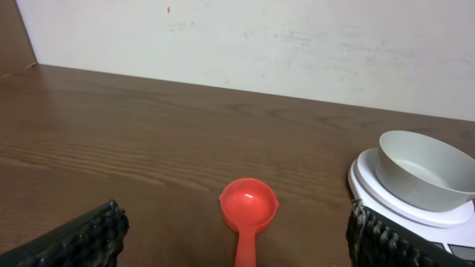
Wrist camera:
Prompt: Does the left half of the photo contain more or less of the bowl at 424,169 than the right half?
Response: Less.

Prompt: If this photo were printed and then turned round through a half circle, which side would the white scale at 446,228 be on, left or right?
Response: Left.

